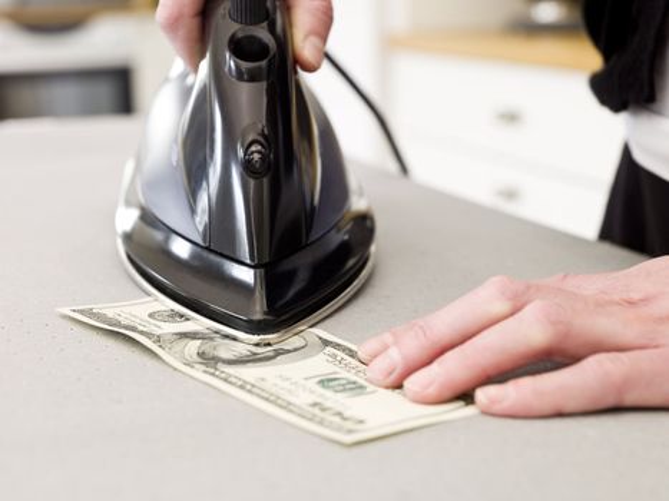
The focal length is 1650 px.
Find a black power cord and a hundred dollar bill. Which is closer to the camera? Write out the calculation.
Black power cord: at (374, 112), depth ≈ 86.7 cm
Hundred dollar bill: at (277, 372), depth ≈ 54.5 cm
Comparison: 54.5 < 86.7
Closer: hundred dollar bill
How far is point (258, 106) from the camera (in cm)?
60.8
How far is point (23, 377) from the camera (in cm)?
53.8
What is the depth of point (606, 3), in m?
0.760
